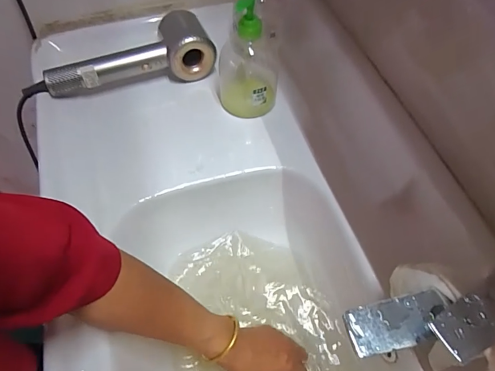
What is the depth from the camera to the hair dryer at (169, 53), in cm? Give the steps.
Edges: (51, 97), (203, 27)
Physical size parallel to the image plane ≈ 26.6 cm
Size in pixels = √((203 - 51)² + (97 - 27)²) = 167 px
Focal length ≈ 370 px
Distance from the camera = focal length × physical size / size in pixels = 370 × 26.6 / 167 = 58.9 cm
